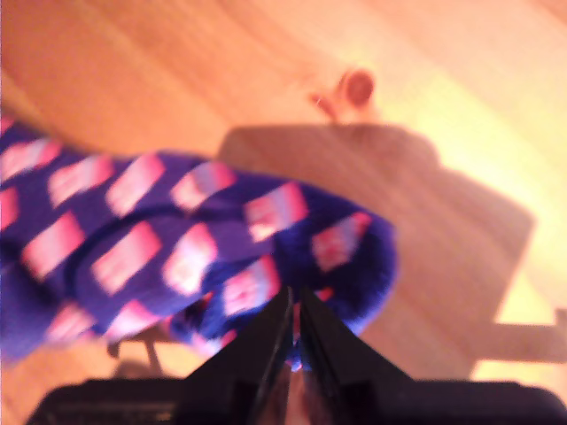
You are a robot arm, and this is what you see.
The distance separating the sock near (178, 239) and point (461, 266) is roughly 0.109 meters.
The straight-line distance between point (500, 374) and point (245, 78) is 0.160 meters.
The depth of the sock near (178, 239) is 0.141 meters.
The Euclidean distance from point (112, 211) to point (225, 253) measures 0.046 meters.
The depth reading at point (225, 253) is 0.140 meters.
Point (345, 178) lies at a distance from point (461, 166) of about 0.047 meters.
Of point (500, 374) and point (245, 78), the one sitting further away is point (245, 78).
